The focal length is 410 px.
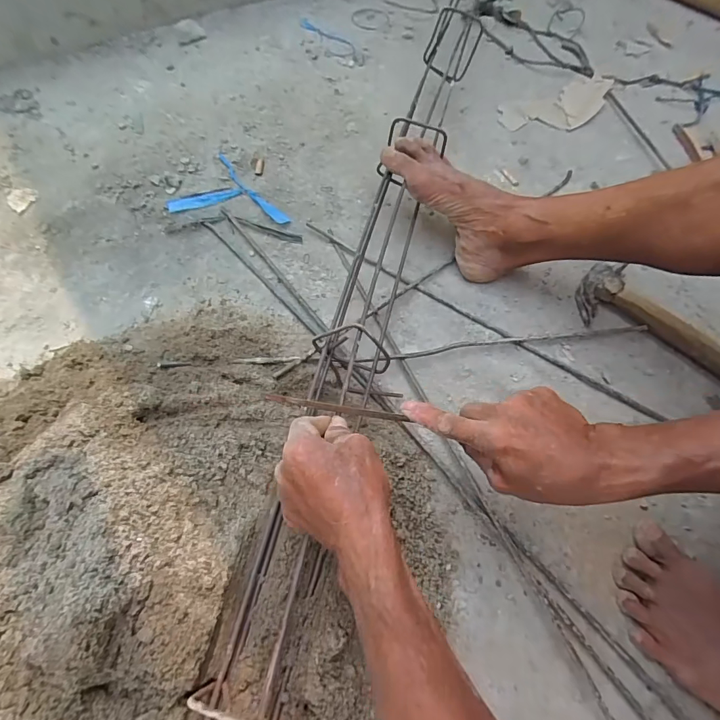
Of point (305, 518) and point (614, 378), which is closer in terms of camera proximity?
point (305, 518)

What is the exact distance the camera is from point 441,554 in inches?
15.96

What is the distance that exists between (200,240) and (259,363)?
0.23 m

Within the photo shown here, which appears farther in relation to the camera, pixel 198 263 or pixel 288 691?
pixel 198 263

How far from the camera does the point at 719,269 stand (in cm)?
38.2

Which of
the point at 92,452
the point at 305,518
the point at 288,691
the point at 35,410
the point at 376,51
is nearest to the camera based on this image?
the point at 305,518

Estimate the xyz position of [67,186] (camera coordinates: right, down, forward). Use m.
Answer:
(-0.453, -0.269, 0.629)

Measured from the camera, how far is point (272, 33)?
2.707ft

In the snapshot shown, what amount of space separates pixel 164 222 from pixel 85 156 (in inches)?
8.36

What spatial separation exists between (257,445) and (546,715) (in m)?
0.35

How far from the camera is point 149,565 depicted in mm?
304

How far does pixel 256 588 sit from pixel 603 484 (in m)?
0.28

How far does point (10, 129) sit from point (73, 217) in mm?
256

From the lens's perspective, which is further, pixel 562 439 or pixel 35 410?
pixel 35 410

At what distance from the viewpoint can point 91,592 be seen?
0.27 m

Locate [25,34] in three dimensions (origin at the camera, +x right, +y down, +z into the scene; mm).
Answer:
(-599, -583, 727)

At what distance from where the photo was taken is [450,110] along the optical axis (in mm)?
742

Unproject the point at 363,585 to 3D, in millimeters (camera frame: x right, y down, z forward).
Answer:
(2, 135, 243)

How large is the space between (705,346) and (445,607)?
0.45 m

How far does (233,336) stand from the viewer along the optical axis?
1.656 feet

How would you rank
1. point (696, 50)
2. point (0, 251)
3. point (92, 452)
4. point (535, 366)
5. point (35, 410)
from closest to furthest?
point (92, 452), point (35, 410), point (535, 366), point (0, 251), point (696, 50)

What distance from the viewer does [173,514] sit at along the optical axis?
34.0cm

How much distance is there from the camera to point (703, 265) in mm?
388
